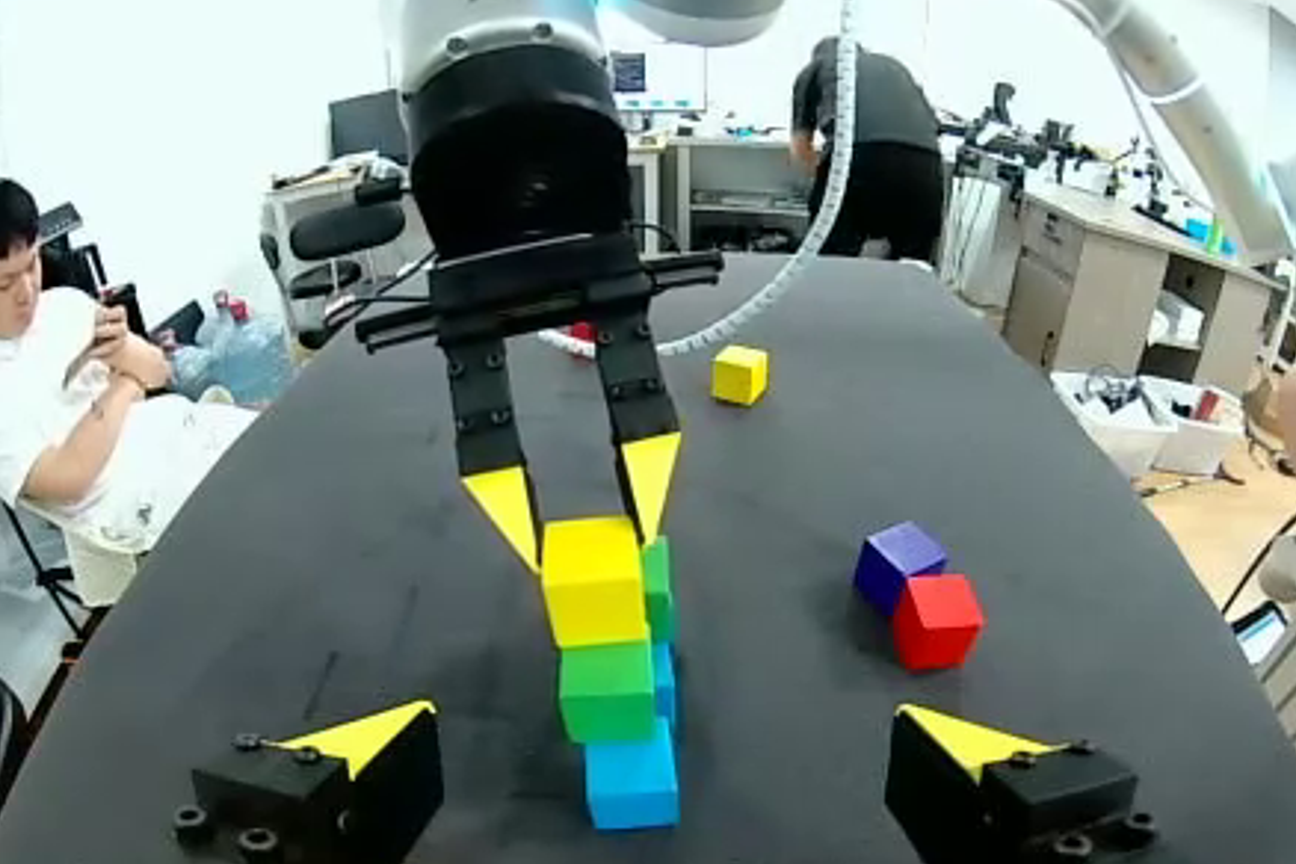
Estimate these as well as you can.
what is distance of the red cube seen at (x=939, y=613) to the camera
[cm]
24.5 centimetres
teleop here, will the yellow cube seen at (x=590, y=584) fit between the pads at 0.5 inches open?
no
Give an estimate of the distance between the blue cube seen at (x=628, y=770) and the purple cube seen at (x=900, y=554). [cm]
16.0 centimetres
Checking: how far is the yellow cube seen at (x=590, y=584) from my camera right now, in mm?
186 millimetres
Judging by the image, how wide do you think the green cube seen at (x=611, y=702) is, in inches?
1.2 inches
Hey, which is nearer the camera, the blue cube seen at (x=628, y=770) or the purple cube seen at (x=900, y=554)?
the blue cube
